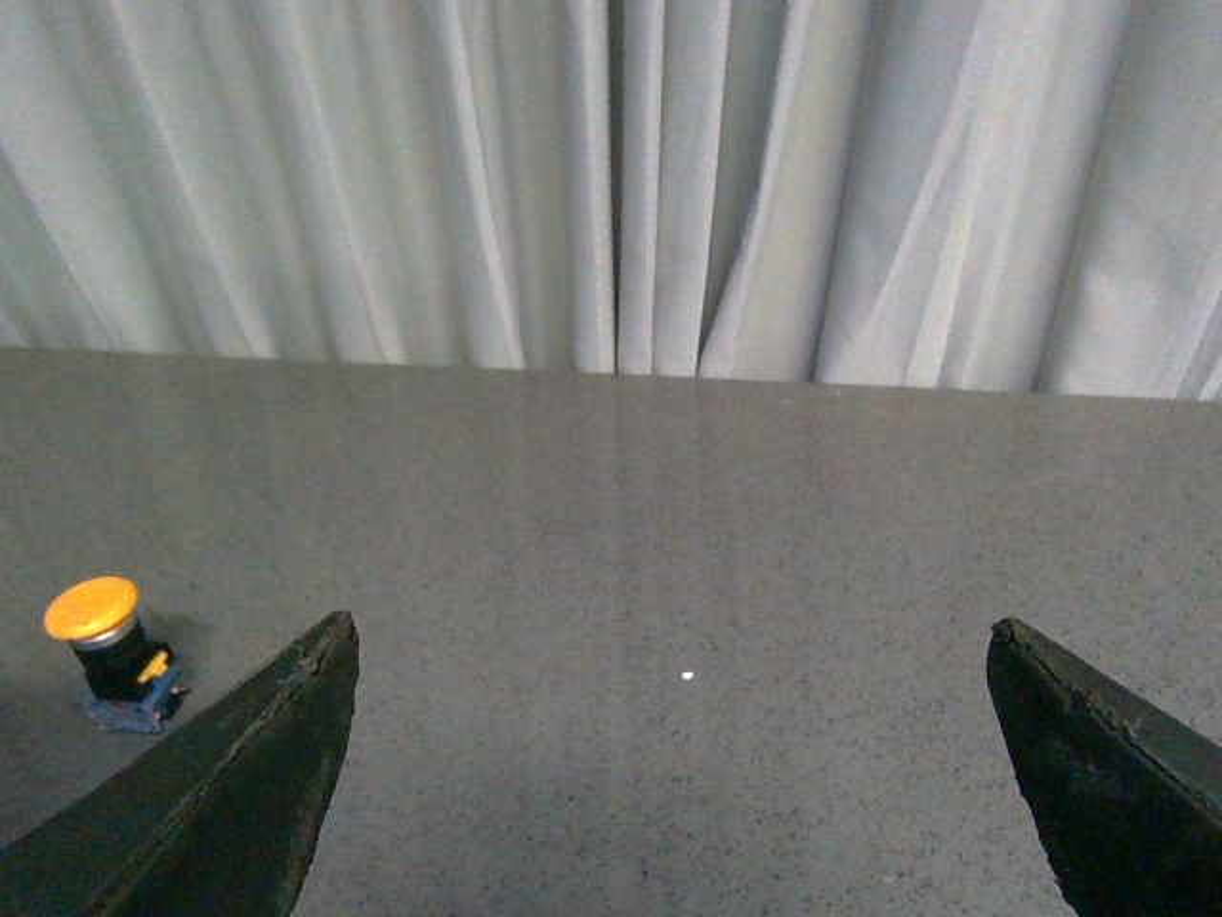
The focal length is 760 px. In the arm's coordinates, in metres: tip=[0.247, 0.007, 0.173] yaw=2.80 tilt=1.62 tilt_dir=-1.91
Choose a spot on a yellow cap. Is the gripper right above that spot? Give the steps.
Yellow cap: at (96, 606)
Spot straight below the gripper: below the image
Error right in the image ≈ -0.250 m
Error up in the image ≈ 0.198 m
Image right, in the arm's axes = (cos(yaw), sin(yaw)) = (cos(2.80), sin(2.80)) = (-0.942, 0.335)
Image up, in the arm's axes = (-sin(yaw), cos(yaw)) = (-0.335, -0.942)
Move = error right · image right + error up · image up = -0.250 · (-0.942, 0.335) + 0.198 · (-0.335, -0.942) = (0.169, -0.270) m
New position = tip + move = (0.247, 0.007) + (0.169, -0.270) = (0.416, -0.263) m
Distance to move = √(0.169² + (-0.270)²) = 0.319 m
Lined up (within 0.02 m)? 0.319 ≥ 0.02, so no
